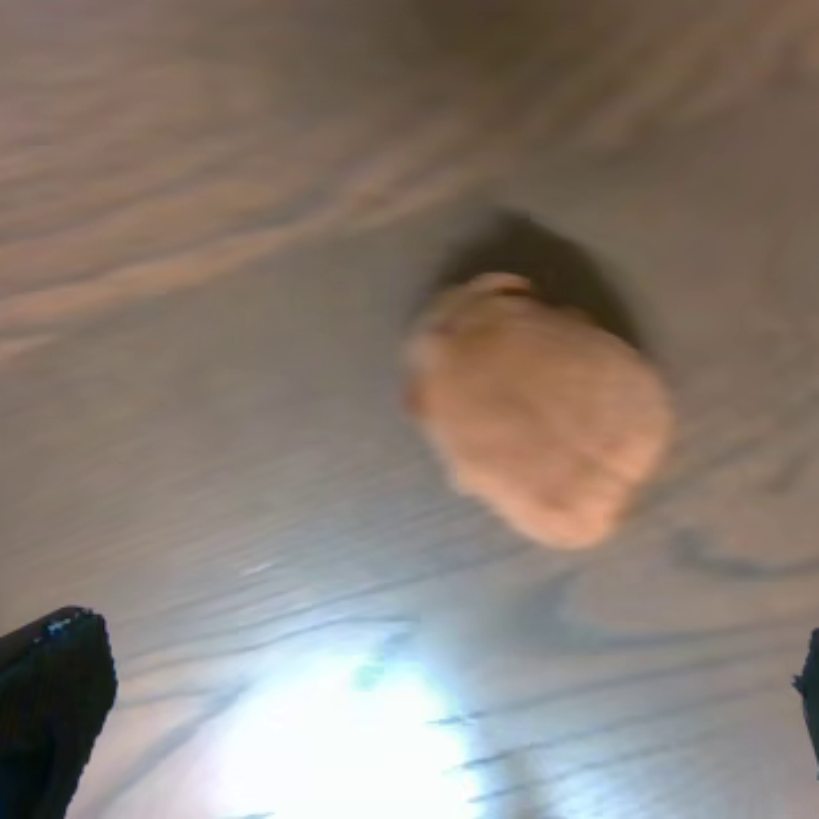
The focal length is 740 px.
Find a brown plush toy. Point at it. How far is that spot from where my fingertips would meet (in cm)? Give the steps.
Where the fingertips would meet: at (449, 677), depth ≈ 9.5 cm
Brown plush toy: at (535, 396), depth ≈ 26.1 cm
Forward = object depth - fingertip depth = 26.1 - 9.5 = 16.6 cm
Right of the fingertips ≈ 3.0 cm
Down from the fingertips ≈ -3.8 cm
Total distance = sqrt(forward^2 + right^2 + down^2) = sqrt(16.6^2 + 3.0^2 + (-3.8)^2) = 17.3 cm
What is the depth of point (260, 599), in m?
0.342
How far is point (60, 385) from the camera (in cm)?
34.1
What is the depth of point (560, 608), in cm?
34.1
